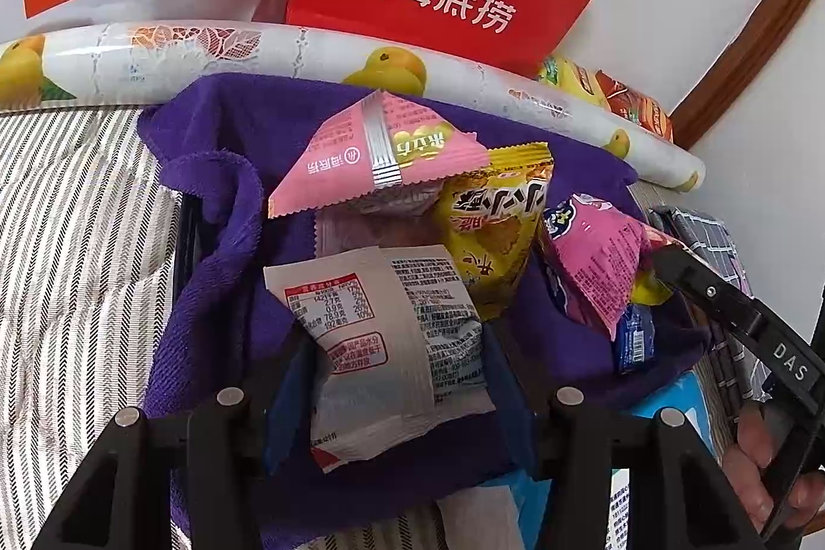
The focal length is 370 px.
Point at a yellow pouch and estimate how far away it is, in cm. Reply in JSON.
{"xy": [488, 212], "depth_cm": 14.1}
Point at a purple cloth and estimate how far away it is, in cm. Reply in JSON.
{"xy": [226, 139], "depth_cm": 16.1}
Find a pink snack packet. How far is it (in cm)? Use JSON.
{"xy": [386, 139], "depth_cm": 12.7}
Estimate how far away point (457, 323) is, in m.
0.111
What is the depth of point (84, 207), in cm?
13.7
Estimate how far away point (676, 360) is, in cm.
19.0
